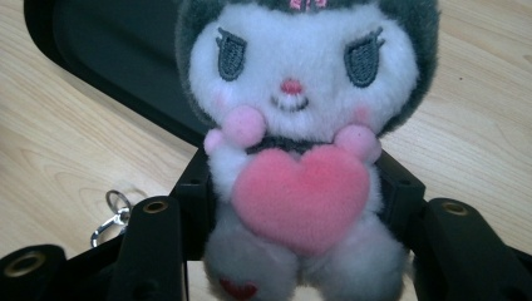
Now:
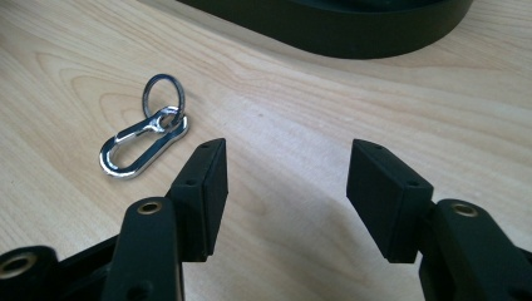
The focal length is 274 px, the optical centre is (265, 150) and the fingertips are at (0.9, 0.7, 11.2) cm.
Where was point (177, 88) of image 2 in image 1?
[122, 199]
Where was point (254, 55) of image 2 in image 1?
[174, 155]
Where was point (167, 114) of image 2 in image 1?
[124, 212]
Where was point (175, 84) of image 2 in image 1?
[120, 196]
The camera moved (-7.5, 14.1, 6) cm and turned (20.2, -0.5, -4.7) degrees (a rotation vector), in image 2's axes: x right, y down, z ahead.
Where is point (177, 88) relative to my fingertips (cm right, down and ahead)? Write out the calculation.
In image 1: (122, 199)
Lens distortion: small
With the camera's turn undone = (122, 199) rotated by (-20.2, 0.5, 4.7) degrees = (98, 295)
Disparity in y = 295 - 88 = 207 px
Pixels from centre = 295 - 150 = 145 px
Depth = (focal length · move down - pixels from centre · move ahead) / disparity = (274 · 14.1 - 145 · 6) / 207 = (3863.4 - 870) / 207 = 2993.4 / 207 = 14.5 cm
Right of the camera = (x - centre x) · depth / focal length = (177 - 265) · 14.5 / 274 = -4.7 cm
Down from the camera = (y - centre y) · depth / focal length = (88 - 150) · 14.5 / 274 = -3.3 cm
Offset = (right, down, depth) - fingertips = (-4.7, -3.3, 14.5) - (0.9, 0.7, 11.2) = (-5.6, -4.0, 3.3) cm
If I closed now, would that point be between the fingertips? no
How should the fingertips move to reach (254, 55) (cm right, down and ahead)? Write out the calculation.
In image 1: (174, 155)
Lens distortion: small
With the camera's turn undone = (174, 155) rotated by (-20.2, 0.5, 4.7) degrees = (166, 248)
Disparity in y = 248 - 55 = 193 px
Pixels from centre = 248 - 150 = 98 px
Depth = (focal length · move down - pixels from centre · move ahead) / disparity = (274 · 14.1 - 98 · 6) / 193 = (3863.4 - 588) / 193 = 3275.4 / 193 = 17.0 cm
Right of the camera = (x - centre x) · depth / focal length = (254 - 265) · 17.0 / 274 = -0.7 cm
Down from the camera = (y - centre y) · depth / focal length = (55 - 150) · 17.0 / 274 = -5.9 cm
Offset = (right, down, depth) - fingertips = (-0.7, -5.9, 17.0) - (0.9, 0.7, 11.2) = (-1.6, -6.6, 5.8) cm
If I closed now, would that point be between the fingertips? no
